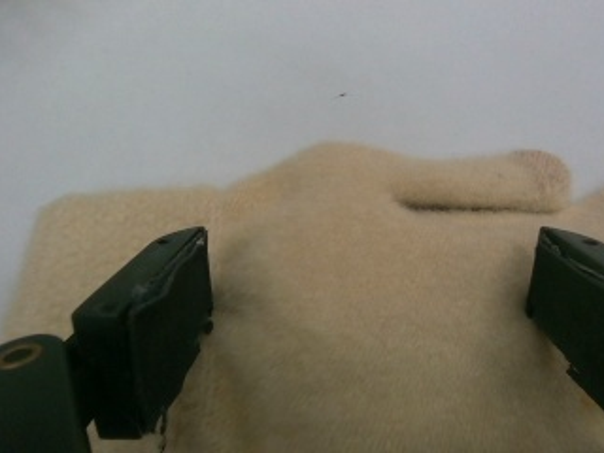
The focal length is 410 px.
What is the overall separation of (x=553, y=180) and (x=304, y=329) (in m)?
0.079

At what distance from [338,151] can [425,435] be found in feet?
0.227

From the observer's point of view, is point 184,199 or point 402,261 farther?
point 184,199

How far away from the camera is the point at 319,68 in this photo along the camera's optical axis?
0.528 ft

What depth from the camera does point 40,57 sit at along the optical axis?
174 millimetres

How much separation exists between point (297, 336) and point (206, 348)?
2.1 cm

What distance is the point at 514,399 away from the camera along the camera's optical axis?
0.078 meters

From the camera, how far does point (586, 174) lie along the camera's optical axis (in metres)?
0.129

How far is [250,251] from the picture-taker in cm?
9.5

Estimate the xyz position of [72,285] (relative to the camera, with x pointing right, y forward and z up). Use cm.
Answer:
(-5.4, 10.2, -1.4)

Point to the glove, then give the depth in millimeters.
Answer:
(361, 312), 84 millimeters

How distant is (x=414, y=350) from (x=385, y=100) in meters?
0.101

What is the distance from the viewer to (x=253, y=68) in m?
0.164

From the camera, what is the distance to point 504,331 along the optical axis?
83 mm

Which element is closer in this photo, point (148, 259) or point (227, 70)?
point (148, 259)

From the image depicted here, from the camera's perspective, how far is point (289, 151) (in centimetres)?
14.3

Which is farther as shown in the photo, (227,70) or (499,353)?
(227,70)

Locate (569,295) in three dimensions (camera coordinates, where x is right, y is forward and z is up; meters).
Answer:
(0.050, 0.072, -0.013)
